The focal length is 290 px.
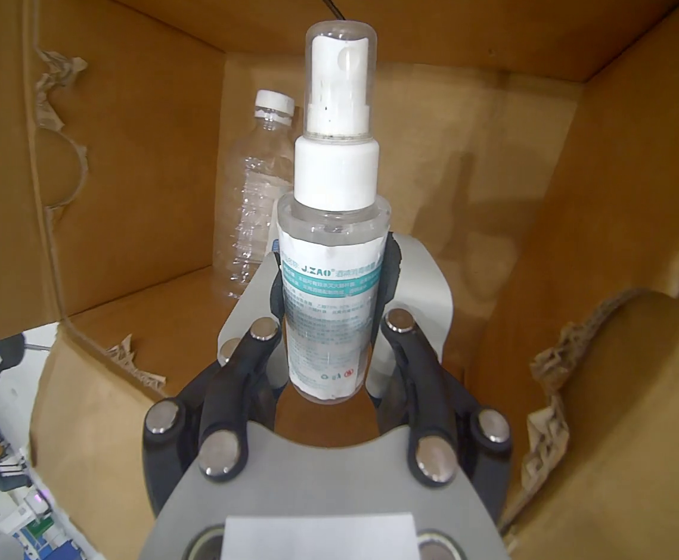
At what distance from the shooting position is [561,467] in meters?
0.090

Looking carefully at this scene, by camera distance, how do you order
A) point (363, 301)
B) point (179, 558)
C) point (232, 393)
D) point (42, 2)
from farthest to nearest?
point (42, 2), point (363, 301), point (232, 393), point (179, 558)

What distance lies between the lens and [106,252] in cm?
21.6

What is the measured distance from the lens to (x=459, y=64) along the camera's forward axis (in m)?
0.179

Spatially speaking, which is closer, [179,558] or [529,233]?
[179,558]

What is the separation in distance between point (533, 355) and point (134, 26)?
1.035 feet

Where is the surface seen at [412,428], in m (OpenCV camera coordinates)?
(0.015, 0.032, 0.063)

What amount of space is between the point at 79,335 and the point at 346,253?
0.736ft

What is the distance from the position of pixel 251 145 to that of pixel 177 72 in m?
0.085

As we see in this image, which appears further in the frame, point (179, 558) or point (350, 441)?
point (350, 441)

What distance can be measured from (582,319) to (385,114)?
187 millimetres

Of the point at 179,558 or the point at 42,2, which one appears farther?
the point at 42,2

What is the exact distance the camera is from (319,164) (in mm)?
77

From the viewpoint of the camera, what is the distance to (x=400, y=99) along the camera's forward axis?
0.670ft

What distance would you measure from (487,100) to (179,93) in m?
0.243

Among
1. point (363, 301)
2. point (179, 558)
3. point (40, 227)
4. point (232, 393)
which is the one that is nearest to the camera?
point (179, 558)

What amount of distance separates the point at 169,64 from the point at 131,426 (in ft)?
0.862

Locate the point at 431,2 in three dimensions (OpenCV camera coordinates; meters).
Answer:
(0.043, -0.128, 0.118)

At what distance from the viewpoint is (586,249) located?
11.2 cm

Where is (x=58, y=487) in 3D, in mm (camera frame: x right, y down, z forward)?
(-202, 151, 189)

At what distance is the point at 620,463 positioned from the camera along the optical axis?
3.02 inches

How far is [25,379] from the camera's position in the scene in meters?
2.664

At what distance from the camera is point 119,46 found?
0.169 metres
